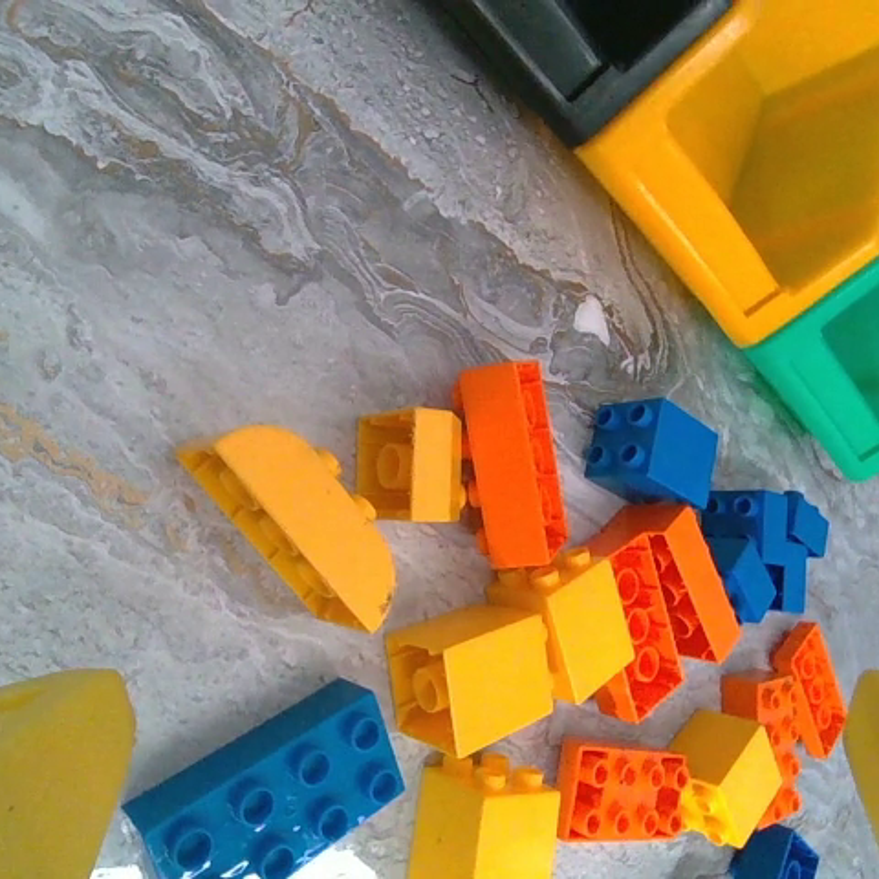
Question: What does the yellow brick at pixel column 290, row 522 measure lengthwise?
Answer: 6.1 centimeters

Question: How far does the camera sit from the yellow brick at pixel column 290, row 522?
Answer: 17.2 centimeters

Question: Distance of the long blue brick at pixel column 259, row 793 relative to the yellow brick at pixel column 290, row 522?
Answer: 6.8 centimeters

